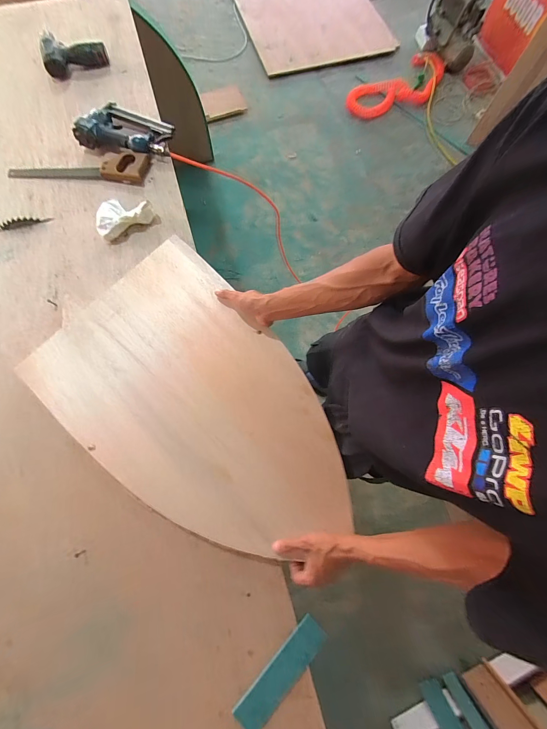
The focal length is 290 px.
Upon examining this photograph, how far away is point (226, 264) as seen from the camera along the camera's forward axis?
1.697 m

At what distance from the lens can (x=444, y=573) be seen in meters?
0.404

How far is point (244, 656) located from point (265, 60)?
9.890ft

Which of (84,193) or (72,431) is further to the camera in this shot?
(84,193)

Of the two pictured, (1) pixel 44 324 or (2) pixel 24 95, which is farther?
(2) pixel 24 95

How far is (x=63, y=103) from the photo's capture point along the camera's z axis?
893 millimetres

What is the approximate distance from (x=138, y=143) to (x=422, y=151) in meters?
1.769

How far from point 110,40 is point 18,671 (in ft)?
5.236

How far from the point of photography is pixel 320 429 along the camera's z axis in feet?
1.986

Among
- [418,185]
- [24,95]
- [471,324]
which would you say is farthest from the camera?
[418,185]

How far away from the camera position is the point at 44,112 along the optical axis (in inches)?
34.61

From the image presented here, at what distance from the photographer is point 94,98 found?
914 mm

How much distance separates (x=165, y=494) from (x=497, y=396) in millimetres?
551

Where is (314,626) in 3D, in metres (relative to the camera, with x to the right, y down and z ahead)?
(0.076, 0.486, 0.541)

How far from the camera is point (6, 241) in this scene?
75.6 centimetres

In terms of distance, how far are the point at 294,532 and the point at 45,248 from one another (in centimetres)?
89.9

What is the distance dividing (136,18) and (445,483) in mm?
1787

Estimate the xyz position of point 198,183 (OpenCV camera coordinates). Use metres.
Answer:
(-0.449, -1.084, 1.746)

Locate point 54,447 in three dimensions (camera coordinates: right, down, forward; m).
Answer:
(-0.483, 0.182, 0.645)

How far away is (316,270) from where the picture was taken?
5.570 ft

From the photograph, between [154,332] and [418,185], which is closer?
[154,332]

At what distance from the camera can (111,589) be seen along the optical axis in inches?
21.66

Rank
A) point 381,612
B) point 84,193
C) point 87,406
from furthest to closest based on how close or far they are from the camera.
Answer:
point 381,612, point 84,193, point 87,406
